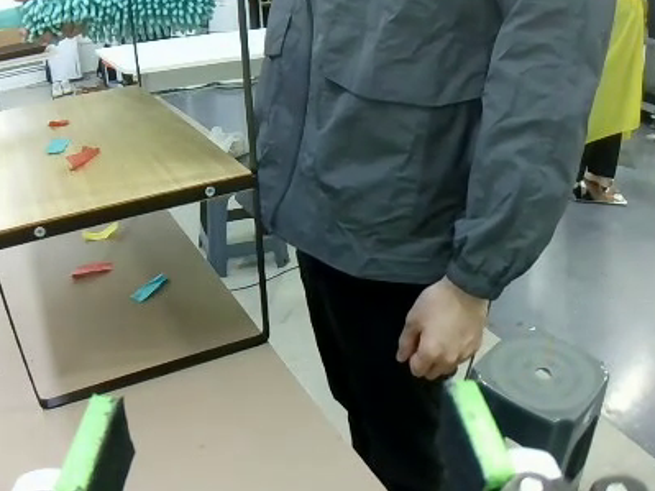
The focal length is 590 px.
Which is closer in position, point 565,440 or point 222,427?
point 222,427

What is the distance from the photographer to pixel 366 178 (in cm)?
62.2

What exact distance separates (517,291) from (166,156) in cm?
185.0

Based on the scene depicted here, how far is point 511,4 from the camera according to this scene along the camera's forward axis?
48.8cm

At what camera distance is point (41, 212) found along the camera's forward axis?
1.266 feet

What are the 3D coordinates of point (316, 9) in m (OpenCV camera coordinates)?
(-0.008, -0.255, 0.605)

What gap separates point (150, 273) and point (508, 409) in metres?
0.754

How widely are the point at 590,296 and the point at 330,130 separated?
1.775 m

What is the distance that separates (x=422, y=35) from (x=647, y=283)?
199.6cm

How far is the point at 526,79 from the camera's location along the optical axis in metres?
0.477

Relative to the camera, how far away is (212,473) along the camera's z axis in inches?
15.26

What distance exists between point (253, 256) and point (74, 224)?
200.0 centimetres

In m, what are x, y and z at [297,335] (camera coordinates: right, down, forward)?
(-0.096, 0.302, 1.962)

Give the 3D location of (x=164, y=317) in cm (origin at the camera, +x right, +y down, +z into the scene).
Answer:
(-15.7, 7.1, 55.8)

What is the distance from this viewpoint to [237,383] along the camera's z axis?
476 millimetres

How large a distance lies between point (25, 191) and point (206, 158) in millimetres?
151

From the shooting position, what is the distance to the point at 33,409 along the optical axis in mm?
433

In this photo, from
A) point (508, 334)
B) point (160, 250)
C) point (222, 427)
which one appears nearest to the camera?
point (222, 427)

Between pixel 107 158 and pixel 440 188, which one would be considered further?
pixel 440 188

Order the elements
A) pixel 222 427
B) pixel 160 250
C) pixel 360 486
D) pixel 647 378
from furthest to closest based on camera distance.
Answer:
pixel 647 378 > pixel 160 250 > pixel 222 427 > pixel 360 486

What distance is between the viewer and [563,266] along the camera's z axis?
2254mm

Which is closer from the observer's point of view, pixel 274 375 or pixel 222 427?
pixel 222 427

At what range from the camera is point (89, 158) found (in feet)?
1.599
